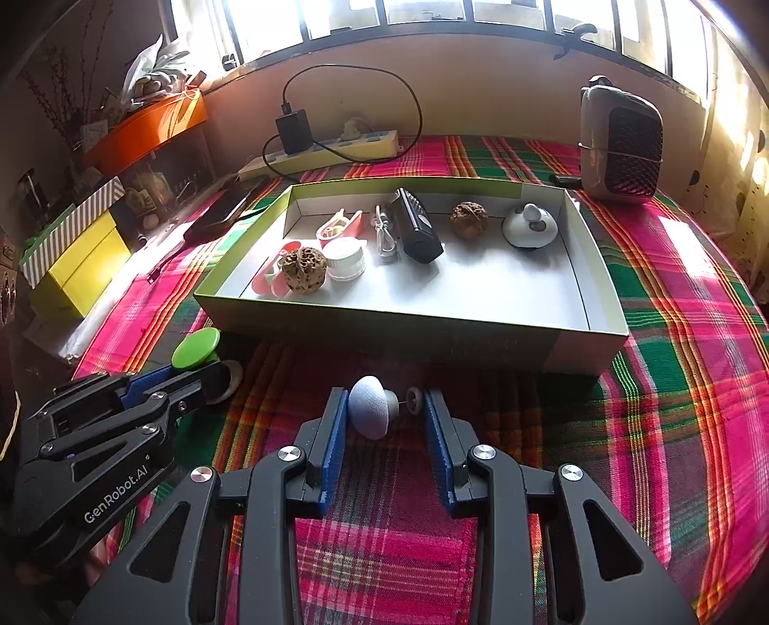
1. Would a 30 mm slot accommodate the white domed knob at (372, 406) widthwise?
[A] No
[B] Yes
B
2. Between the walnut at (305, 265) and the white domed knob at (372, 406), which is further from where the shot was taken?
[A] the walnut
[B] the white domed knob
A
